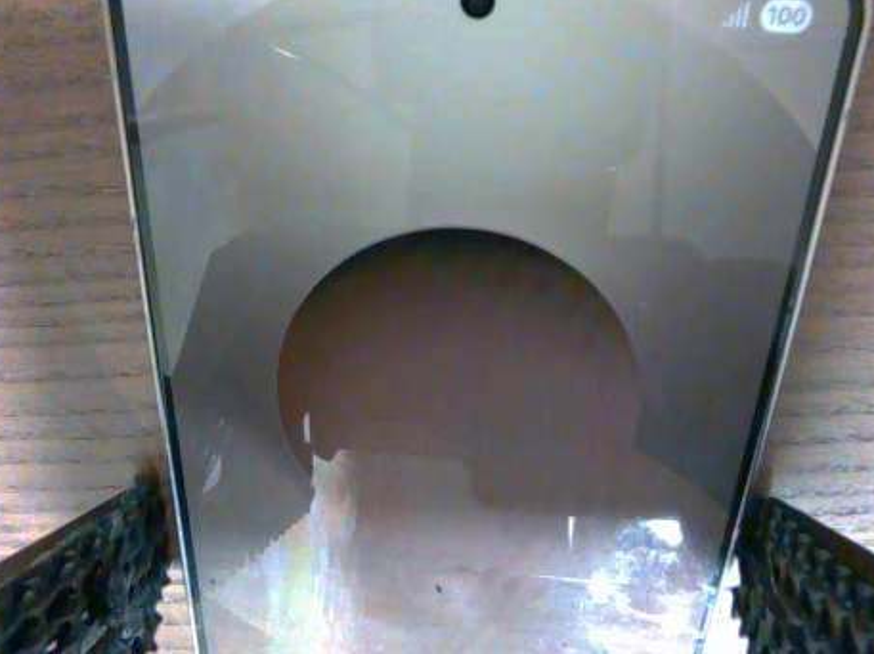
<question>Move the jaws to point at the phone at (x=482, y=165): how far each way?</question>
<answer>Right: 0.1 inches / up: 2.2 inches.</answer>
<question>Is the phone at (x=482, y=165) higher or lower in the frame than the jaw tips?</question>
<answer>Higher.</answer>
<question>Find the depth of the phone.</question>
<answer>2.7 inches.</answer>
